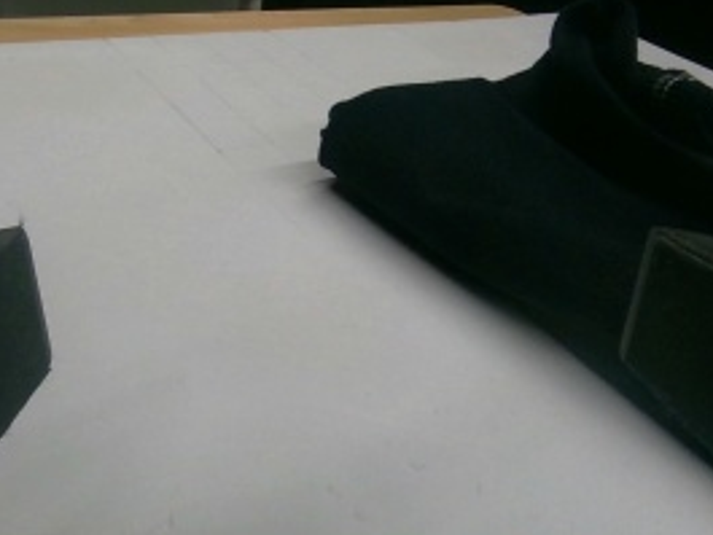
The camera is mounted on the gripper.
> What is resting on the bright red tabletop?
The surface is white, not red; a dark fabric item rests on it.
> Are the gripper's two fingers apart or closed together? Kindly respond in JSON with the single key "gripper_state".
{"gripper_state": "apart"}
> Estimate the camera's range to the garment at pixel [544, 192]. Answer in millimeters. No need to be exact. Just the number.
269
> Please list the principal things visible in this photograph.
Dark fabric item, white surface, two gripper fingers, wooden edge
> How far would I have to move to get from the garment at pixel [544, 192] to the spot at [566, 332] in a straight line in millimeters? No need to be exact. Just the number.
79
